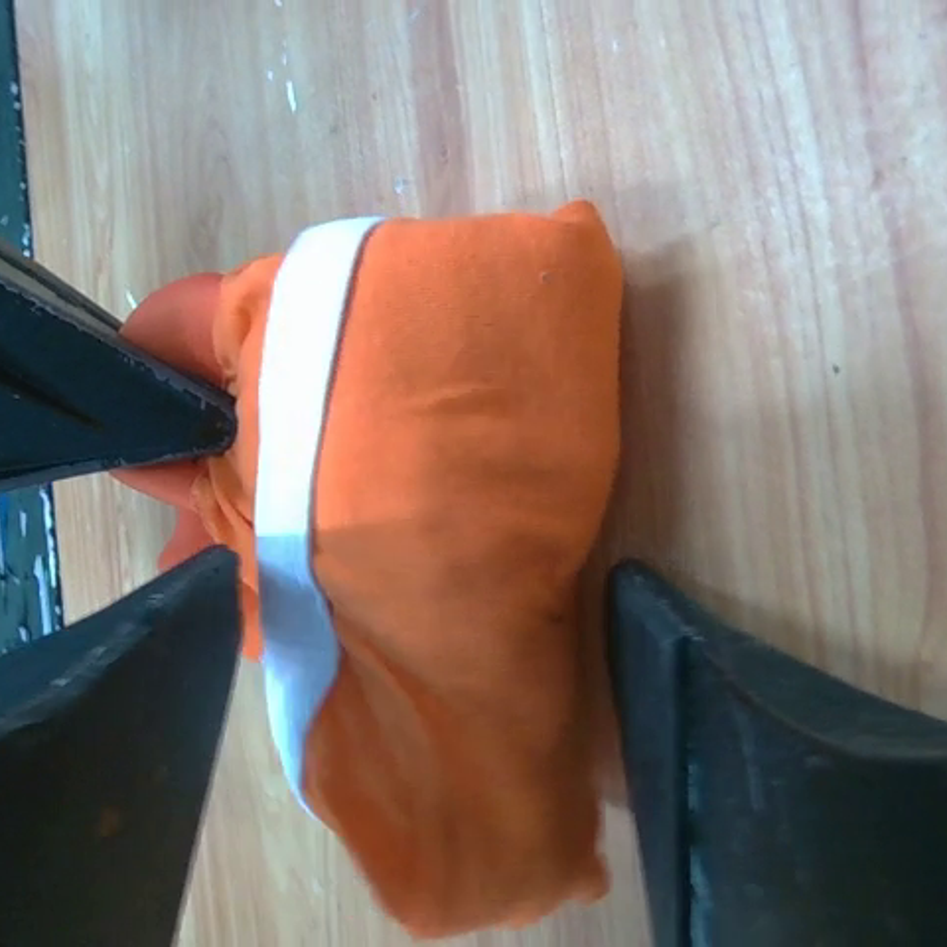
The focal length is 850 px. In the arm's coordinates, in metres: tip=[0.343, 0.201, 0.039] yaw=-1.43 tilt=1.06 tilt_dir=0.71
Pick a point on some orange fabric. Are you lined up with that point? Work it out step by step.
Orange fabric: pixel (472, 423)
Going straight down, the gripper lands at: (421, 570)
Error right in the image ≈ 0.015 m
Error up in the image ≈ 0.025 m
Image right, in the arm's axes = (cos(yaw), sin(yaw)) = (cos(-1.43), sin(-1.43)) = (0.140, -0.990)
Image up, in the arm's axes = (-sin(yaw), cos(yaw)) = (0.990, 0.140)
Move = error right × image right + error up × image up = 0.015 × (0.140, -0.990) + 0.025 × (0.990, 0.140) = (0.027, -0.011) m
Target = tip + move = (0.343, 0.201) + (0.027, -0.011) = (0.370, 0.190) m
Length of the move = √(0.027² + (-0.011)²) = 0.029 m
Lined up (within 0.02 m)? 0.029 ≥ 0.02, so no
